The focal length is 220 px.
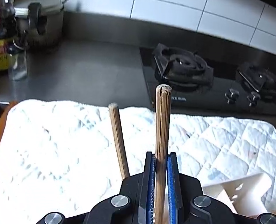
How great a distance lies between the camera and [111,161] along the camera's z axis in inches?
15.85

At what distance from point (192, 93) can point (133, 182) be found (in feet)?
2.164

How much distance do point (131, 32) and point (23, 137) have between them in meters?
0.699

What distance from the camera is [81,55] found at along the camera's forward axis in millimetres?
780

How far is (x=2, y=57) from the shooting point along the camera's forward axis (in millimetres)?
545

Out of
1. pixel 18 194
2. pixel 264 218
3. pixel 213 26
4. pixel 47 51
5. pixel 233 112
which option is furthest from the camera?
pixel 213 26

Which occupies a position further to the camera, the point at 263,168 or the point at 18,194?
the point at 263,168

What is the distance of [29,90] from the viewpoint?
21.97 inches

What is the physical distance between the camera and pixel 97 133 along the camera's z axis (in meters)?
0.453

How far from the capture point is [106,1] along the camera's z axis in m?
0.850

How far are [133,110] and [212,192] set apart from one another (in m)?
0.326

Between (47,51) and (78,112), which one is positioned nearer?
(78,112)

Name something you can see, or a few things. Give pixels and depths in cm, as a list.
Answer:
- holder (243,189): 25.4 cm
- mat (47,144): 39.9 cm

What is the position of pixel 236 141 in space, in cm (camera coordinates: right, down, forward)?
(25.4, 7.8, 51.4)

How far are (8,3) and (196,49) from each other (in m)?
0.844

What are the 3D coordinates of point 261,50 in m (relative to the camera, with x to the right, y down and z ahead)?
(0.681, -0.346, 1.027)

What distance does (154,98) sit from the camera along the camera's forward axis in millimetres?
646

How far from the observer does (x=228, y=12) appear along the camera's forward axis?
0.908 meters
